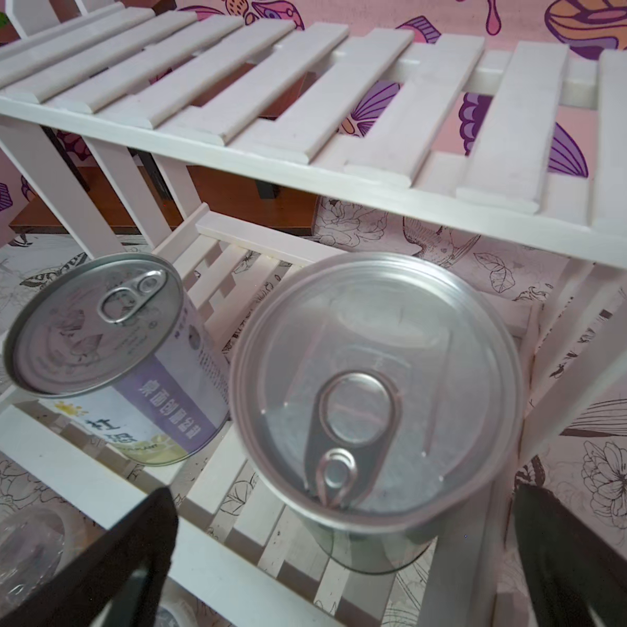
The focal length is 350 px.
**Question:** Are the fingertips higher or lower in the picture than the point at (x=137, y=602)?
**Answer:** Higher.

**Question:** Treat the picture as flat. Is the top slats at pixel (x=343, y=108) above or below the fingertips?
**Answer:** Above.

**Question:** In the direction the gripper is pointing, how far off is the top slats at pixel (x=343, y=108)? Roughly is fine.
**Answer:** 70 mm.

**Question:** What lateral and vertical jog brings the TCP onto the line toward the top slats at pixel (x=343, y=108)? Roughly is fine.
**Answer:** Left by 2 mm, then up by 91 mm.

